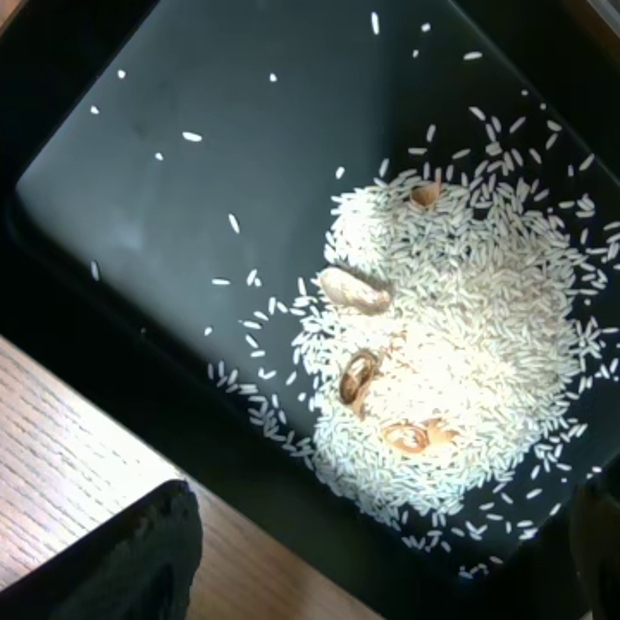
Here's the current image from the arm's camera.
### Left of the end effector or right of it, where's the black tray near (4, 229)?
left

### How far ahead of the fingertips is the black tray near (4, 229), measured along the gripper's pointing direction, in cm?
12.1

